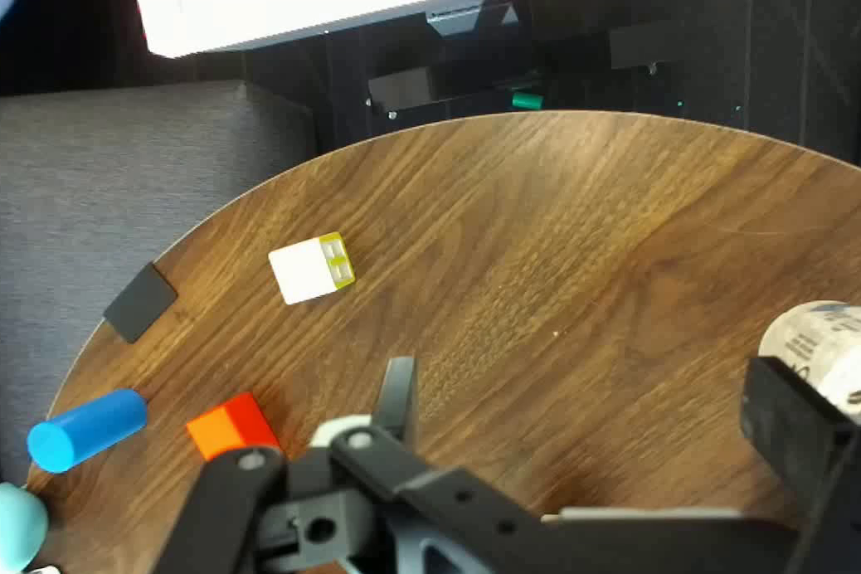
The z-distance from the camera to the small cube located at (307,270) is 325 mm.
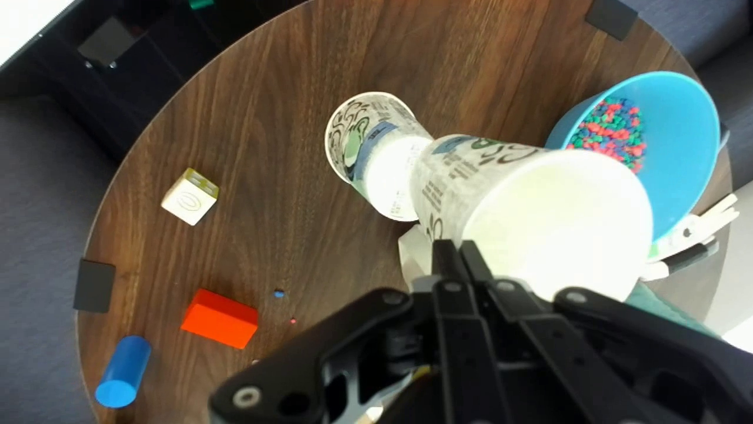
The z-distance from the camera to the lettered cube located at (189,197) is 346 mm.
